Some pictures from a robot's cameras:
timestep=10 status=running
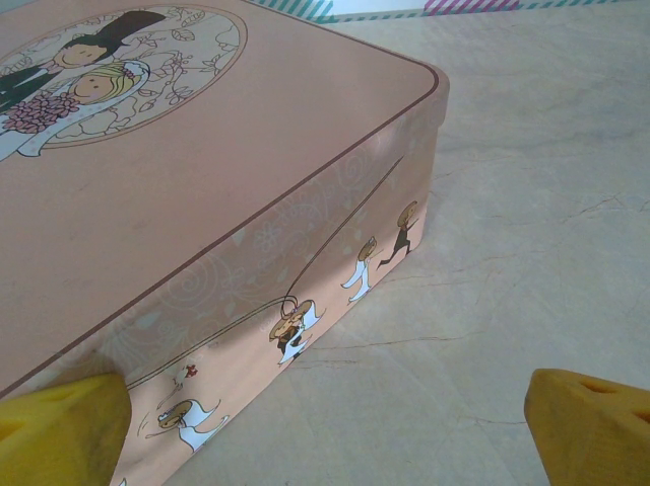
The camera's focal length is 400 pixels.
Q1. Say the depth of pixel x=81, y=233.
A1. 0.106 m

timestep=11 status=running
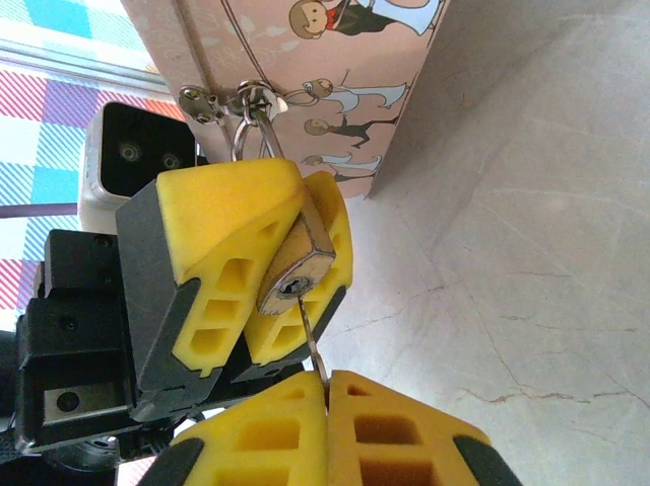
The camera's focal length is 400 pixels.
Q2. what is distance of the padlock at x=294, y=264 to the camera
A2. 0.101 m

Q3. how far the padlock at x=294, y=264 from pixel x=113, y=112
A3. 0.118 m

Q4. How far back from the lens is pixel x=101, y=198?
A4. 0.159 m

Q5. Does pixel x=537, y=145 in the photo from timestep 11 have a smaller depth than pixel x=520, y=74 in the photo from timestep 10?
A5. yes

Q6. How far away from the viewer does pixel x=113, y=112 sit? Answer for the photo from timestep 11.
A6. 0.164 m

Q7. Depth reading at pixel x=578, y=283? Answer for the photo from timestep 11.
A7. 0.127 m

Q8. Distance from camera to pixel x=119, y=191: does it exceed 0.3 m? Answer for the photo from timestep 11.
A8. no

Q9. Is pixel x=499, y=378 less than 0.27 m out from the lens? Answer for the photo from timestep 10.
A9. yes

